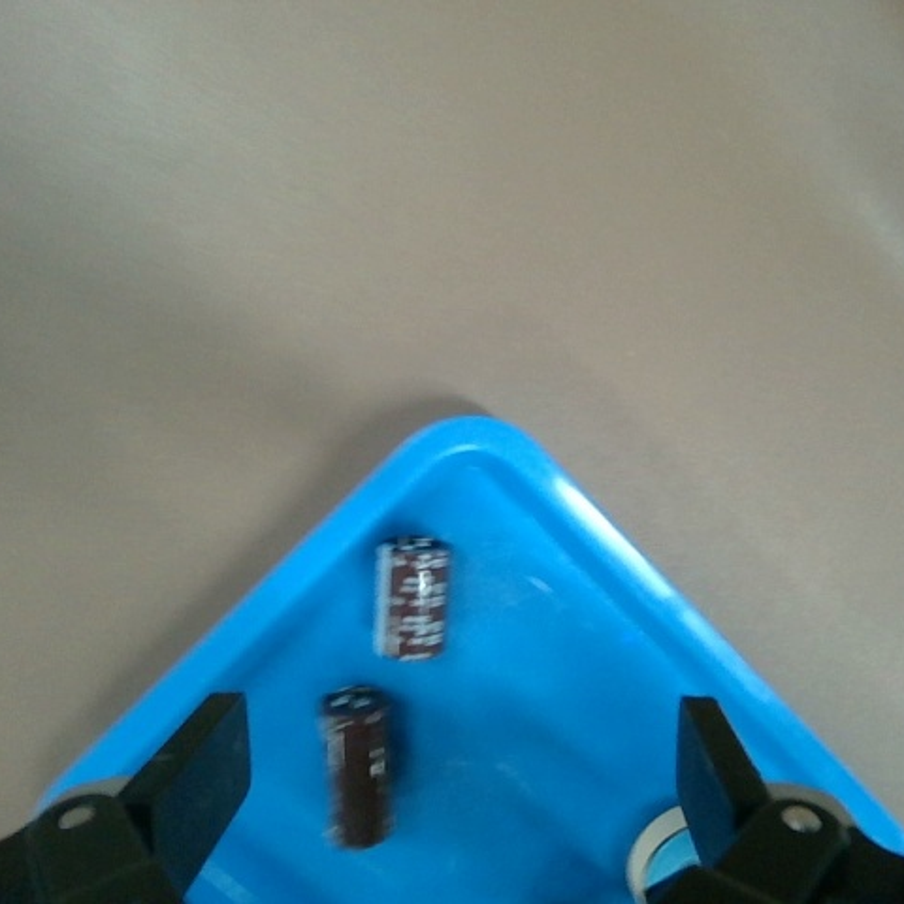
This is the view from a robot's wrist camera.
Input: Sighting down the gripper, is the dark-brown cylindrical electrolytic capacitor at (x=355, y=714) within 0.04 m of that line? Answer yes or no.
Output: no
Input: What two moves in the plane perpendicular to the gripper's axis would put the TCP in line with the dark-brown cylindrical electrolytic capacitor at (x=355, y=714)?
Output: left: 0.053 m / down: 0.054 m
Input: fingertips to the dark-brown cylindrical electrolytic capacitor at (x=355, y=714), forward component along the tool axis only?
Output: about 0.129 m
